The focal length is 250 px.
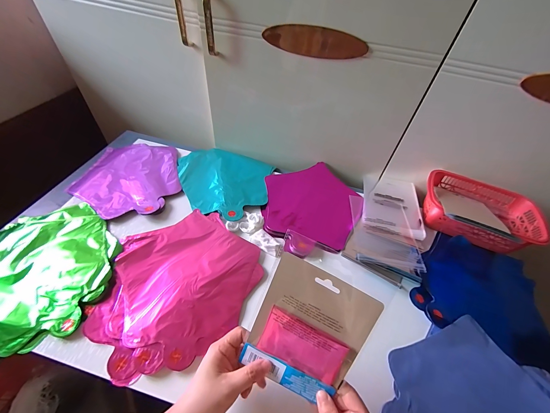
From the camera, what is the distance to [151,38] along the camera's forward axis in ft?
3.310

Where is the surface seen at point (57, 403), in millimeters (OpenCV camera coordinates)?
(-599, 543, 683)

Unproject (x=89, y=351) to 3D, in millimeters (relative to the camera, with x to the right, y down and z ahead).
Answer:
(-265, 208, 355)

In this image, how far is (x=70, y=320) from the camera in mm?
368

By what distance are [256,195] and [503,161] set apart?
61.5cm

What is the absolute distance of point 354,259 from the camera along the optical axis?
0.467 metres

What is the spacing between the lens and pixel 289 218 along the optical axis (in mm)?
530

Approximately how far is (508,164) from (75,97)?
1.317 meters

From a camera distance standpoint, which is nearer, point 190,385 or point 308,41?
point 190,385

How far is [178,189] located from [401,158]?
1.850 ft

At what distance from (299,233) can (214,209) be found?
0.617 ft

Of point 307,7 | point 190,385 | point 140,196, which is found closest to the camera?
point 190,385

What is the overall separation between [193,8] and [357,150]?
0.520 metres

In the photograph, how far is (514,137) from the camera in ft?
1.900

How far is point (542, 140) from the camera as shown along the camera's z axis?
555 mm

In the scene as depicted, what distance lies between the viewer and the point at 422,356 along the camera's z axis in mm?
382

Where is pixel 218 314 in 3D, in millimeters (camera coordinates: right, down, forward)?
(-90, 171, 395)

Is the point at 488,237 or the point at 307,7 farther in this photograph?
the point at 307,7

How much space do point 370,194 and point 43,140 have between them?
1018 millimetres

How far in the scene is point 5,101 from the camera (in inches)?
34.36

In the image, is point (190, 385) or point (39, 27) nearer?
point (190, 385)

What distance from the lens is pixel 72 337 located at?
0.362m

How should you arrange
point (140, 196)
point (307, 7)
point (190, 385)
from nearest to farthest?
point (190, 385) < point (140, 196) < point (307, 7)
